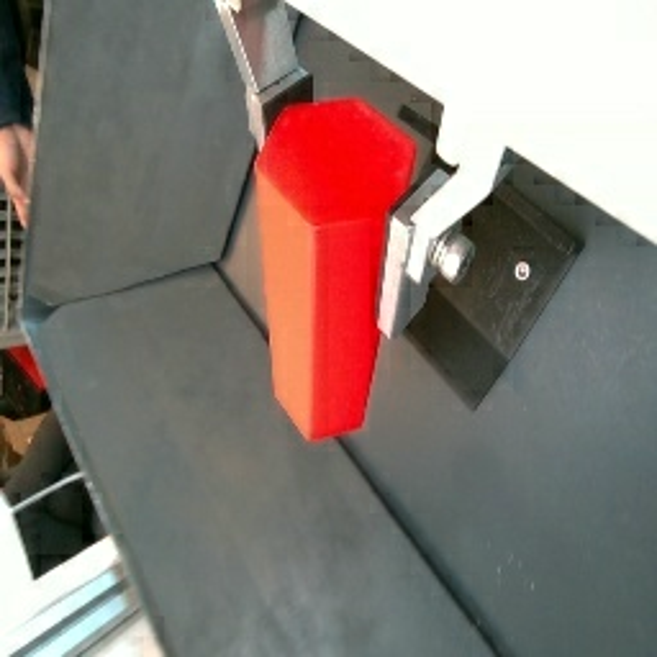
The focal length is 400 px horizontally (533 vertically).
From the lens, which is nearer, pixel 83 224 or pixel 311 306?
pixel 311 306

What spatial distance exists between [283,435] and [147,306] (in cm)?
20.7

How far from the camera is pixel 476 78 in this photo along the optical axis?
0.067 metres

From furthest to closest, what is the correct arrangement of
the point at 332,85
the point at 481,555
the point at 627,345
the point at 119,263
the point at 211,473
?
the point at 119,263 > the point at 211,473 > the point at 332,85 > the point at 481,555 > the point at 627,345

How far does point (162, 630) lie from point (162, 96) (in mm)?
377

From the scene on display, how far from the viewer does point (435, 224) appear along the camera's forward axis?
9.6 centimetres

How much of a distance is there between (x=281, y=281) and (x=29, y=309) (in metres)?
0.488

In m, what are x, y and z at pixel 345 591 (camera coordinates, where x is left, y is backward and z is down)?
(-0.021, -0.344, 0.171)

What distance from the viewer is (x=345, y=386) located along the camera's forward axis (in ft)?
0.516

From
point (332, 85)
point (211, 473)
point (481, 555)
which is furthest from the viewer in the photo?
point (211, 473)

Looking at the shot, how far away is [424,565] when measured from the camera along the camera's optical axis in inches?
13.58

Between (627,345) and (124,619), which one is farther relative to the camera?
(124,619)

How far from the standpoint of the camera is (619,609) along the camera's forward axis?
0.894ft

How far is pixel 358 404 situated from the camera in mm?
170

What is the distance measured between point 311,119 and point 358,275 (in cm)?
4.1

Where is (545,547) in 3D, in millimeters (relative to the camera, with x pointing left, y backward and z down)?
(-168, -297, 123)

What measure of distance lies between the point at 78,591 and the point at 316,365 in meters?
0.389

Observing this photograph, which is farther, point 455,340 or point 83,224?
point 83,224

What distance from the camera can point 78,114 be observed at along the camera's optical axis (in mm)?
401

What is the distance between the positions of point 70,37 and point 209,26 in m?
0.130

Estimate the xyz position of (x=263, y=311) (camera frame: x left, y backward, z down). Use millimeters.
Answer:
(65, -446, -14)

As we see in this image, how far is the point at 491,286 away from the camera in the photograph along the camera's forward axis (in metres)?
0.295

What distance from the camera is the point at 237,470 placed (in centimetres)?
39.1
